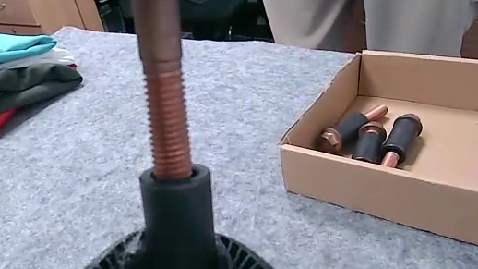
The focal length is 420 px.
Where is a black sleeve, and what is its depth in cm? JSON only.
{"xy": [178, 234], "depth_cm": 11.5}
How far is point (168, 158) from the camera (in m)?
0.110
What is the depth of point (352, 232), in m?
0.257
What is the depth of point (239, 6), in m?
1.664
